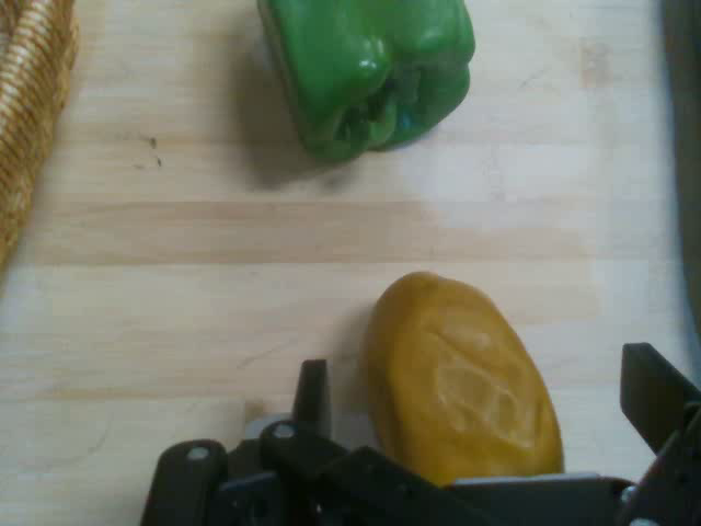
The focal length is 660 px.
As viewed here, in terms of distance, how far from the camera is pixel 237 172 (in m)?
0.257

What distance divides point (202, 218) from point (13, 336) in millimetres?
77

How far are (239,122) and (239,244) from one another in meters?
0.050

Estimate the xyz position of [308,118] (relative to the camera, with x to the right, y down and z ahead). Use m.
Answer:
(-0.014, -0.047, 0.215)

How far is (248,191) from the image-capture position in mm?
255

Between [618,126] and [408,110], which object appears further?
[618,126]

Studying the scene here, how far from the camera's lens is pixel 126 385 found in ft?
0.769

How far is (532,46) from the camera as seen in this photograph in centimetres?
28.0

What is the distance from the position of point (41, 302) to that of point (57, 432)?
0.046 m

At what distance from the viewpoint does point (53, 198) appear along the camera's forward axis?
0.818 ft

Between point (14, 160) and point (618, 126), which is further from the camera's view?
point (618, 126)

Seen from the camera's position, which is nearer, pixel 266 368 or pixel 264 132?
pixel 266 368

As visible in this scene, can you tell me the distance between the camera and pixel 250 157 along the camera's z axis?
25.9cm

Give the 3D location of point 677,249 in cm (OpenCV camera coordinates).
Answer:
(12.7, -0.5, 26.1)

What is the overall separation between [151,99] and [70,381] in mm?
112

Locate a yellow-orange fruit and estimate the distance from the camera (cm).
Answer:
(463, 380), 18.3 cm

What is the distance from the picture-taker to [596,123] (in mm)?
273

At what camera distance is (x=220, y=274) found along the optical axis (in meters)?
0.246
